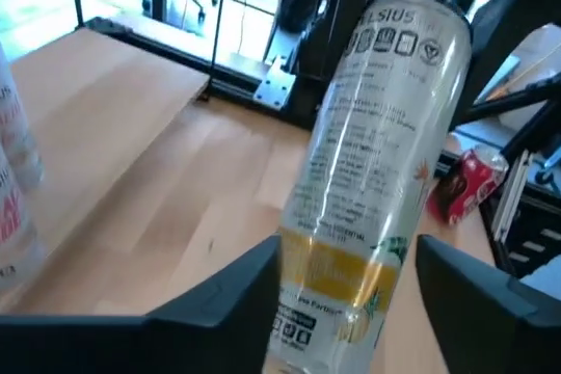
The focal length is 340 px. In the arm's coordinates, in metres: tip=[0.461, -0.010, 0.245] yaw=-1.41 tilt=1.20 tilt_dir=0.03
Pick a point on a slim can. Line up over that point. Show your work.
Slim can: at (351, 212)
Where the gripper would land: (326, 278)
Gap right in the picture ≈ 0.004 m
Gap up in the picture ≈ 0.018 m
Picture right, in the arm's axes = (cos(yaw), sin(yaw)) = (cos(-1.41), sin(-1.41)) = (0.160, -0.987)
Picture up, in the arm's axes = (-sin(yaw), cos(yaw)) = (0.987, 0.160)
Move = gap right × picture right + gap up × picture up = 0.004 × (0.160, -0.987) + 0.018 × (0.987, 0.160) = (0.018, -0.001) m
Goal = tip + move = (0.461, -0.010) + (0.018, -0.001) = (0.479, -0.011) m
Length of the move = √(0.018² + (-0.001)²) = 0.018 m
Lined up before the move (within 0.02 m)? 0.018 < 0.02, so yes
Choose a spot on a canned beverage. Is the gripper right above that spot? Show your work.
Canned beverage: at (474, 177)
Where the gripper would land: (326, 278)
Gap right in the picture ≈ 0.265 m
Gap up in the picture ≈ 0.285 m
Picture right, in the arm's axes = (cos(yaw), sin(yaw)) = (cos(-1.41), sin(-1.41)) = (0.160, -0.987)
Picture up, in the arm's axes = (-sin(yaw), cos(yaw)) = (0.987, 0.160)
Move = gap right × picture right + gap up × picture up = 0.265 × (0.160, -0.987) + 0.285 × (0.987, 0.160) = (0.324, -0.216) m
Goal = tip + move = (0.461, -0.010) + (0.324, -0.216) = (0.785, -0.226) m
Length of the move = √(0.324² + (-0.216)²) = 0.389 m
Lined up (within 0.02 m)? 0.389 ≥ 0.02, so no
